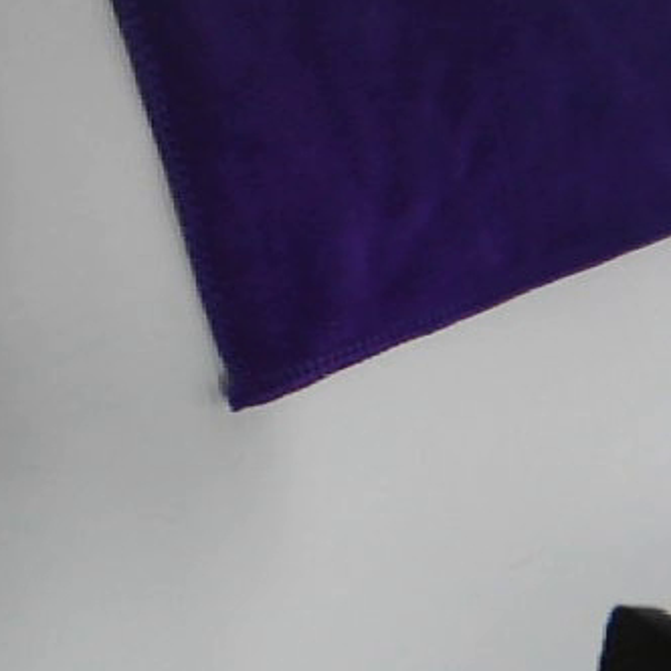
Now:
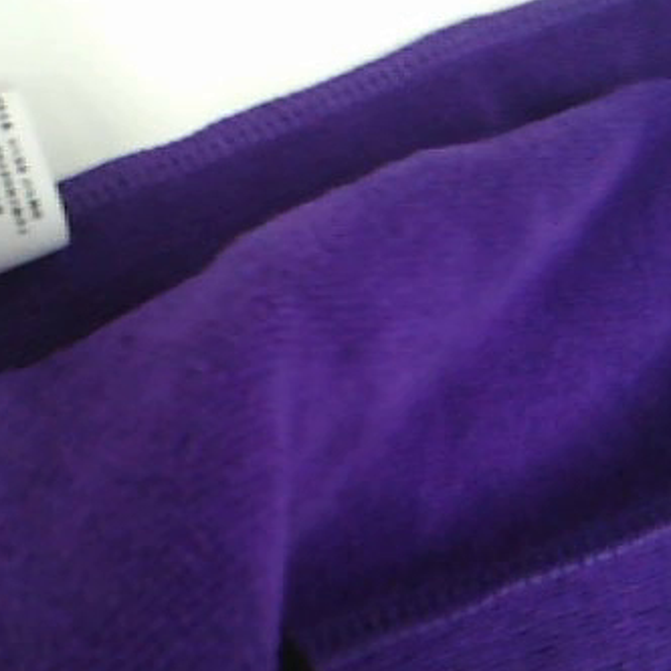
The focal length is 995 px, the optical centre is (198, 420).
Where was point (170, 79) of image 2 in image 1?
out of view
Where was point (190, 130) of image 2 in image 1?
out of view
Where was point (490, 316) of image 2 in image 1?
out of view
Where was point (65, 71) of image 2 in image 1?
out of view
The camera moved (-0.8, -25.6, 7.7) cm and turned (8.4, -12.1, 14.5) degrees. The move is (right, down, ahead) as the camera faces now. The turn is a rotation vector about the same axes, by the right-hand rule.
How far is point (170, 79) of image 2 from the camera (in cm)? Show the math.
Match in image 1: out of view, so can't triangulate
Estimated depth ~ 17.5 cm
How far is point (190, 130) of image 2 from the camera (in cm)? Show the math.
Match in image 1: out of view, so can't triangulate
Estimated depth ~ 17.5 cm
